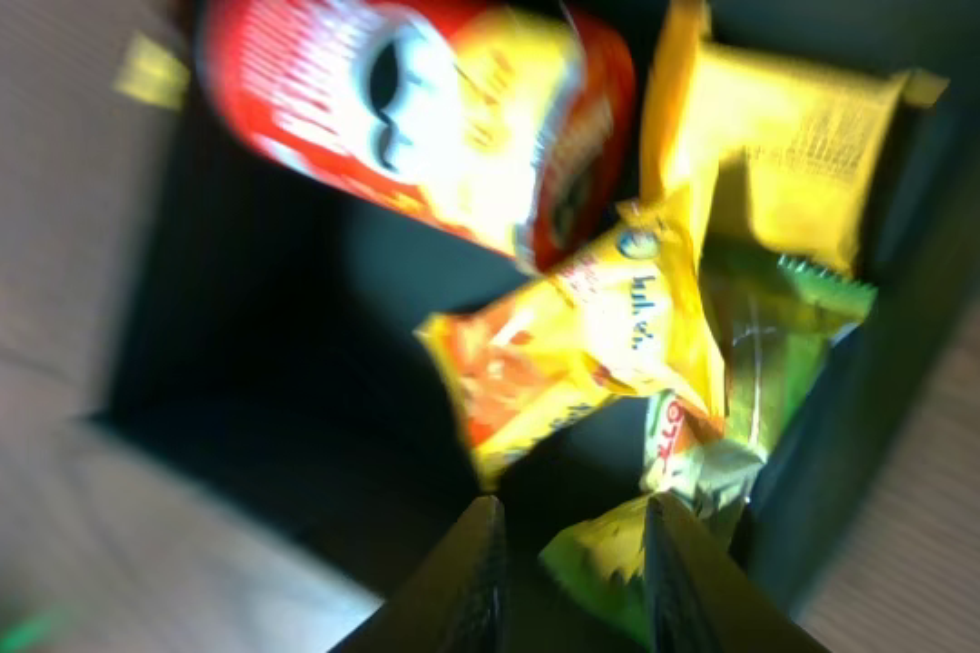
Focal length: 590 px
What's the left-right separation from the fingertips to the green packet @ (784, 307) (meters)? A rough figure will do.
right by 0.06 meters

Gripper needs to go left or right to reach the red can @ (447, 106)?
left

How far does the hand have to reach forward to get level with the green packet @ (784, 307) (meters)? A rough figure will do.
0.09 meters

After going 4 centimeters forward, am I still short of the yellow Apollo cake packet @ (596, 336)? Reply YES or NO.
YES

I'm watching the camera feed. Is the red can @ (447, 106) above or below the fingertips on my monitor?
above

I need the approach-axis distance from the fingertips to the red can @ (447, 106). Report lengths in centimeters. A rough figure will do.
8 centimeters

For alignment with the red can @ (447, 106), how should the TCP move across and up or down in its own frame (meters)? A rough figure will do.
left by 0.03 meters, up by 0.06 meters

